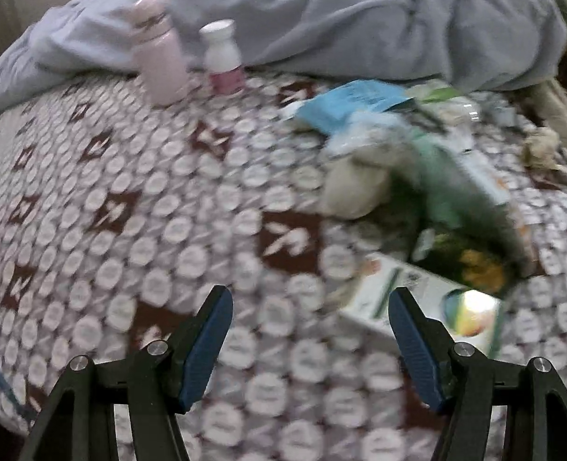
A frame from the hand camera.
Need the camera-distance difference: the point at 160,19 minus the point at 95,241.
0.037 metres
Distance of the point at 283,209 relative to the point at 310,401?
0.154 metres
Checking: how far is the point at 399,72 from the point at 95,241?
0.390 metres
